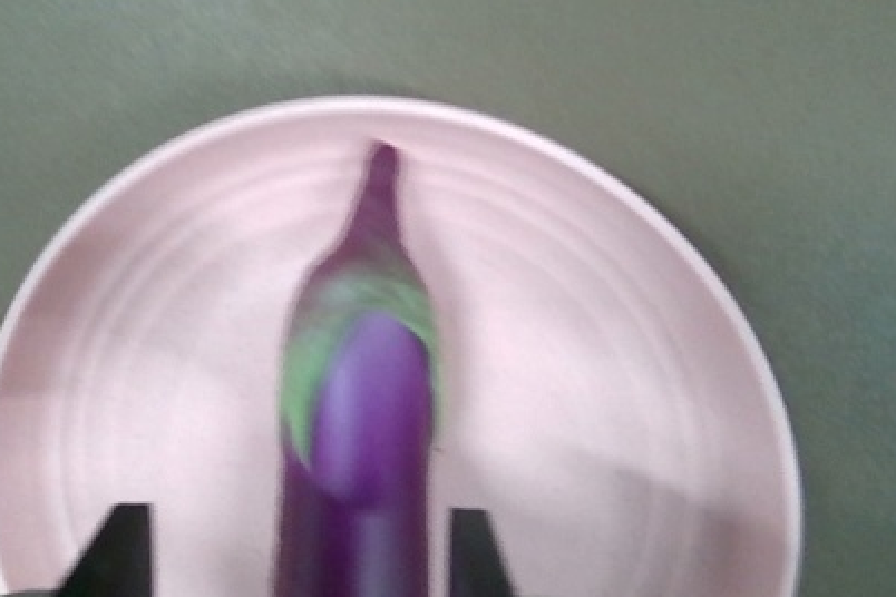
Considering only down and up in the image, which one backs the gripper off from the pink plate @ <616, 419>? down
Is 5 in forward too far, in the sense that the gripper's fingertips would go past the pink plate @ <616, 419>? yep
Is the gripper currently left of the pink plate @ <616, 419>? yep
